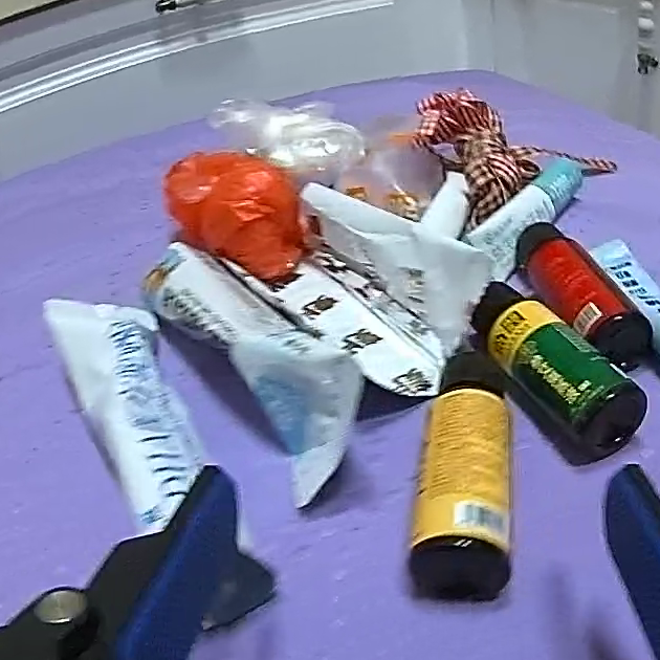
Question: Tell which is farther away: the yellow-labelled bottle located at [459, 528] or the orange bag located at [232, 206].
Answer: the orange bag

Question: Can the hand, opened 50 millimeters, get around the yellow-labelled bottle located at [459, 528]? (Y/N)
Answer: Y

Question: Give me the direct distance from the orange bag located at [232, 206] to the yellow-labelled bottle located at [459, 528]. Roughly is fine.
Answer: 16 centimeters

